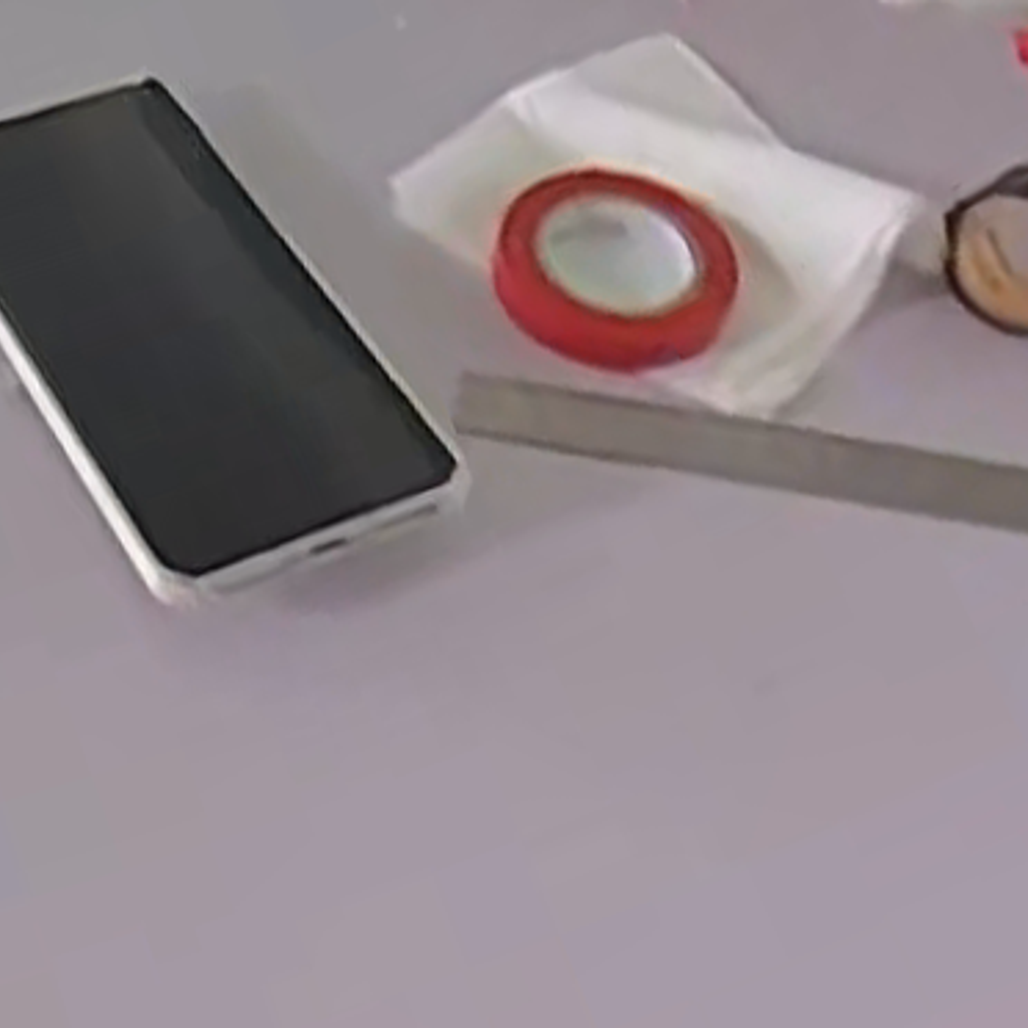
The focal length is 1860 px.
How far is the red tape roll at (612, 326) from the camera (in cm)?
47.5
